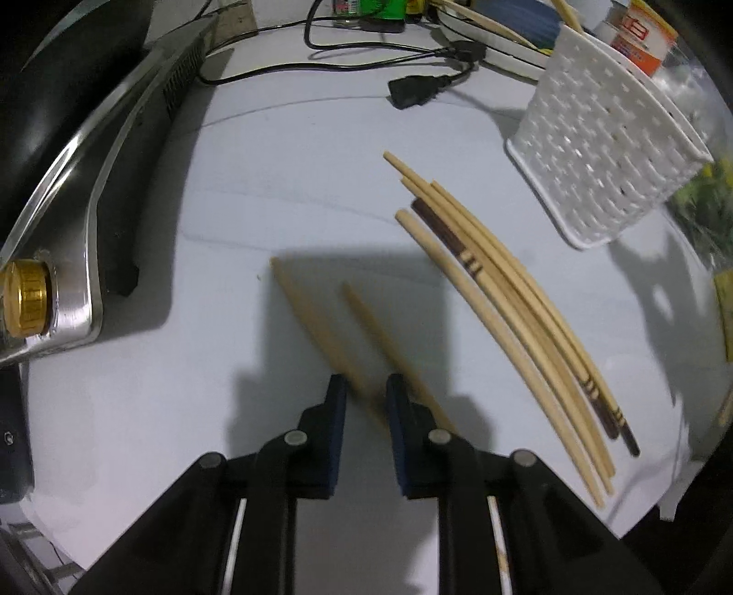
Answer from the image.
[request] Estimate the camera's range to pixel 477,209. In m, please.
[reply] Its depth is about 0.150 meters.
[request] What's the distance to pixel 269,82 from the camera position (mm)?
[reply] It's roughly 194 millimeters from the lens.
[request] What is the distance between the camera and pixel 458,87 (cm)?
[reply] About 18.5 centimeters from the camera.
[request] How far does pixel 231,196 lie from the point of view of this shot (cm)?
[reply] Around 15.8 centimeters.
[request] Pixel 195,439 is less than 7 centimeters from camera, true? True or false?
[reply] false
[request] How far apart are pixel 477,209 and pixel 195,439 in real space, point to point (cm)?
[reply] Looks like 20.9 centimeters.
